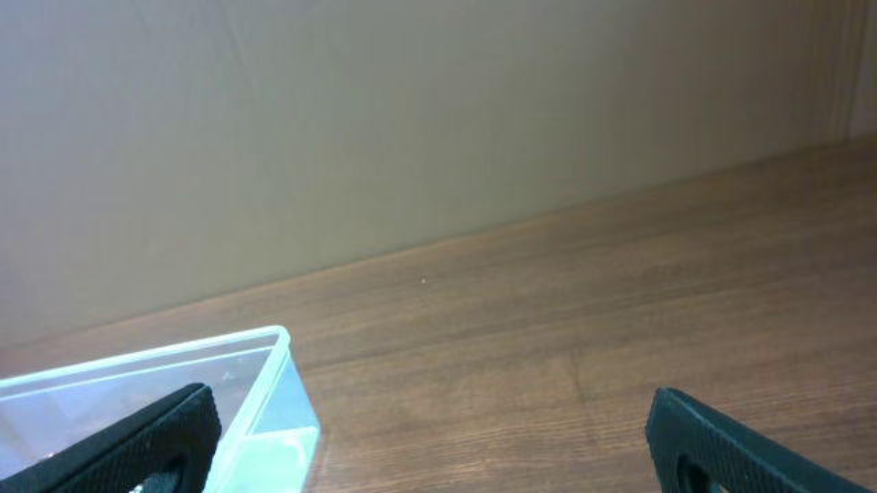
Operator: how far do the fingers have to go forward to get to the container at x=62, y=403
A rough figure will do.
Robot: 20 cm
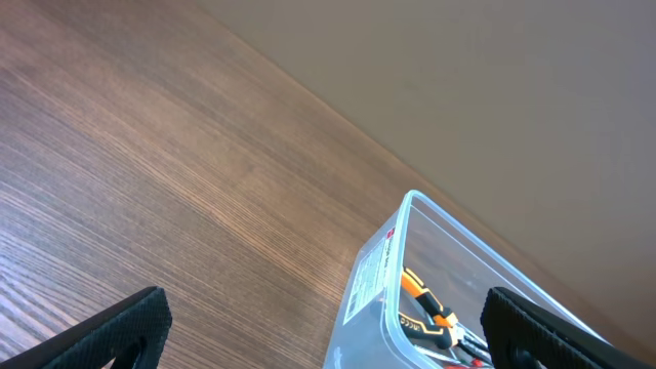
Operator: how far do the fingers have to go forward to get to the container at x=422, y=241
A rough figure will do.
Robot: 21 cm
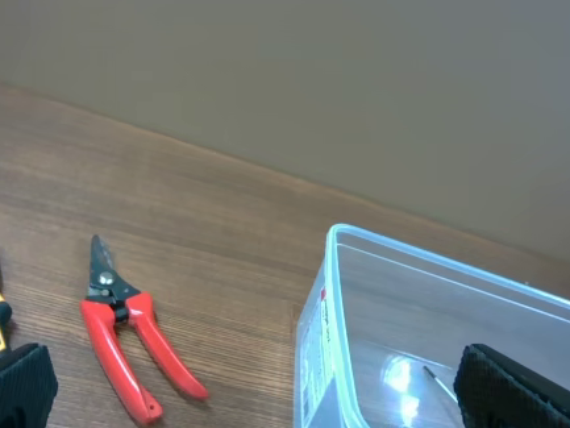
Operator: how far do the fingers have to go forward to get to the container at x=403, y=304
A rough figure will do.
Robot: 21 cm
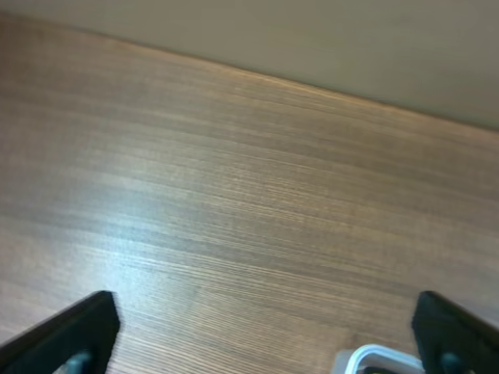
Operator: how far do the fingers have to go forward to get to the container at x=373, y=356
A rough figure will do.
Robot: 10 cm
